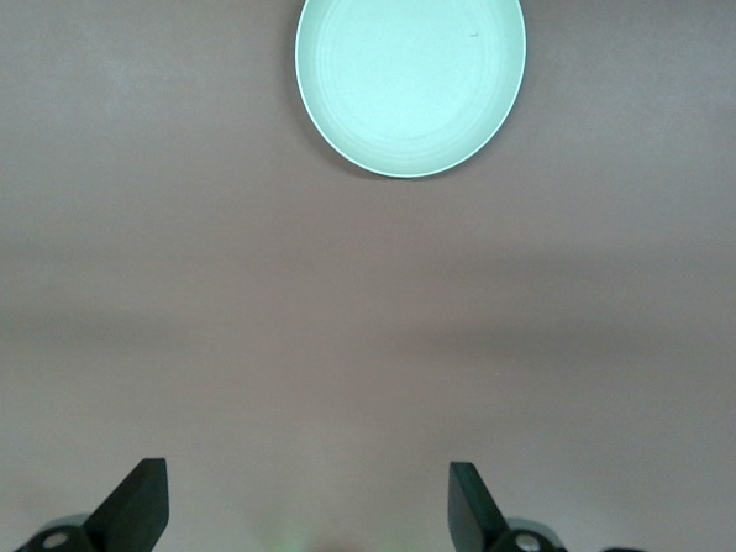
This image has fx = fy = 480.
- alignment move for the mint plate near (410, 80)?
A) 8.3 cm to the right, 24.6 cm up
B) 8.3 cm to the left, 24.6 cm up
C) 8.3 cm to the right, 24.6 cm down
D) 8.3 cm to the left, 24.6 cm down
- A
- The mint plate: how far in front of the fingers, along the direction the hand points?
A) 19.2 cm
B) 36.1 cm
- B
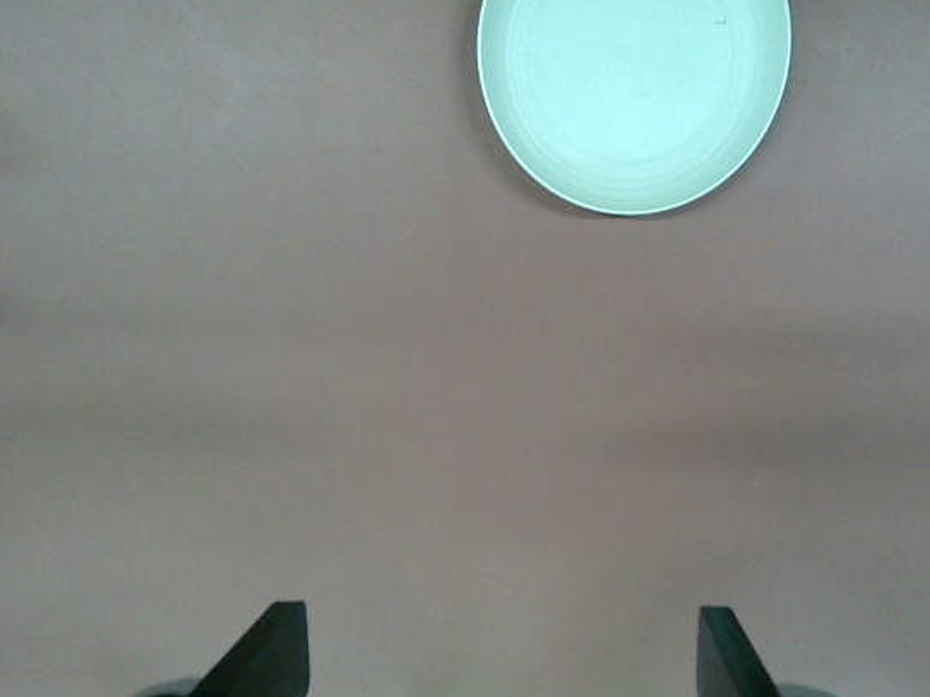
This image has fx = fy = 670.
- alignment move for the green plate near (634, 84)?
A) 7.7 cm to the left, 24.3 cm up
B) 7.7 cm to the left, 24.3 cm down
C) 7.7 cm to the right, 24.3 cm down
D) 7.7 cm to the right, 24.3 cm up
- D
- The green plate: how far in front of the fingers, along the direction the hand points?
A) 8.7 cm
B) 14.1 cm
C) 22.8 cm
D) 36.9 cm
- D
